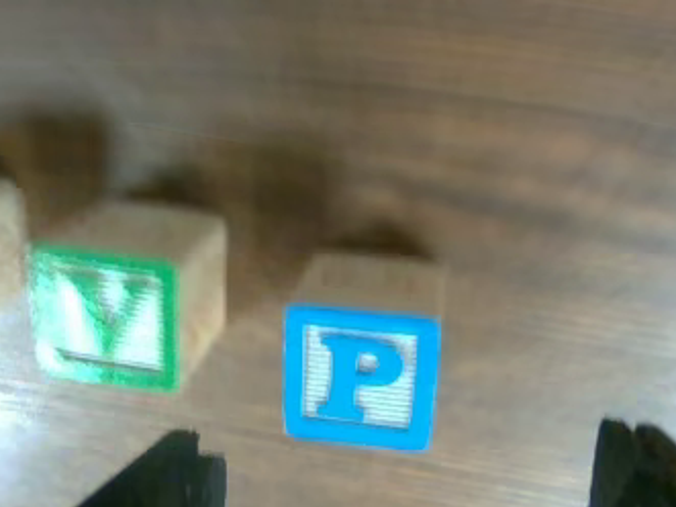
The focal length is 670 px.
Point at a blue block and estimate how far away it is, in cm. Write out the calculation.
Position in the image: (360, 352)
Edge pixels: (285, 370), (436, 386)
Size in the image = √((436 − 285)² + (386 − 370)²) = 152 px
Actual size ≈ 2.8 cm
Depth = focal length × actual size ÷ size in the image = 670 × 2.8 ÷ 152 = 12.3 cm
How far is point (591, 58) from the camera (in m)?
0.133
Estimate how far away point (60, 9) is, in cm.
14.0
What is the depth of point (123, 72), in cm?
14.3
